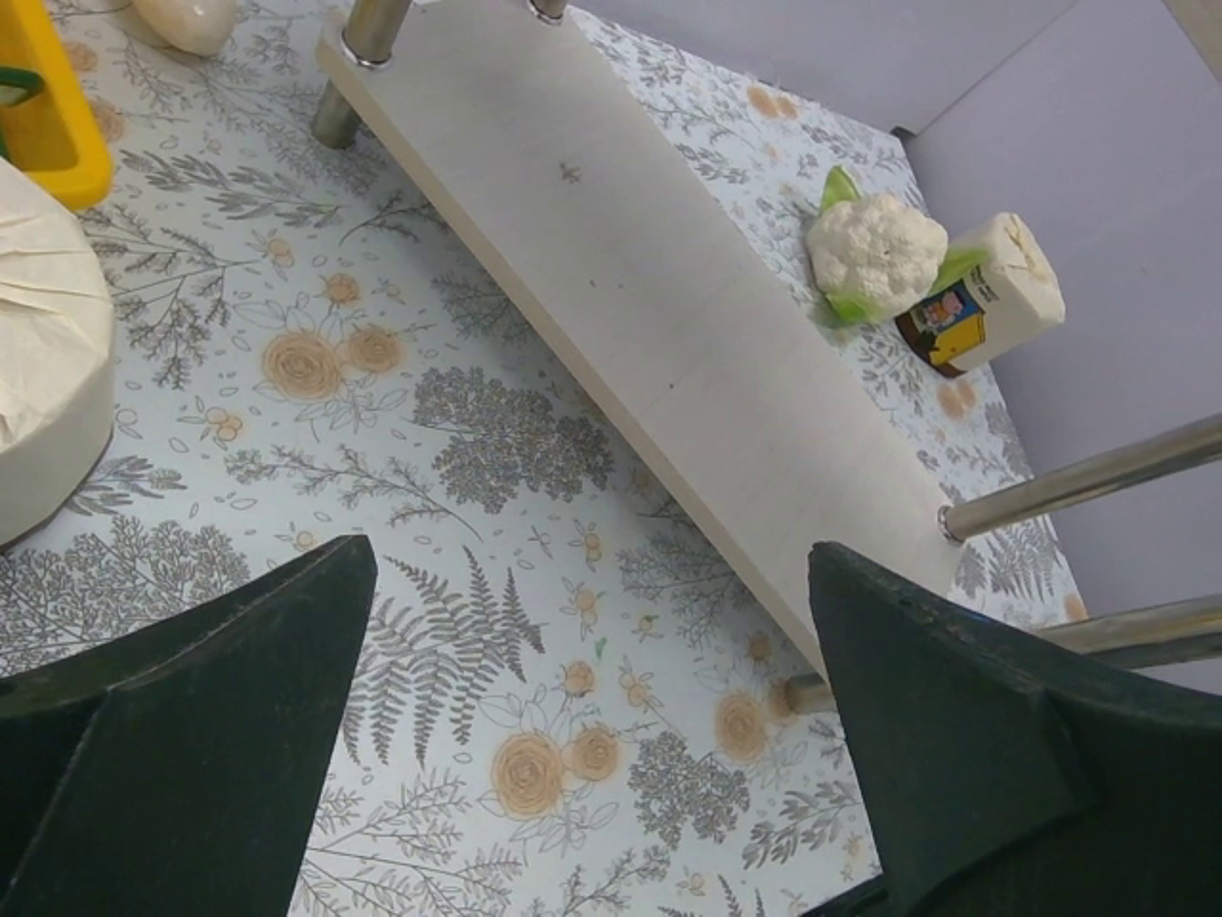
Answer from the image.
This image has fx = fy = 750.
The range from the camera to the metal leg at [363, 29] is 15.0 inches.
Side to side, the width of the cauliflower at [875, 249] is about 4.6 inches.
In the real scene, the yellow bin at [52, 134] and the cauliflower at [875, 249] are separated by 22.4 inches, point to point.
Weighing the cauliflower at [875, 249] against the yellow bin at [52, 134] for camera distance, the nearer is the yellow bin.
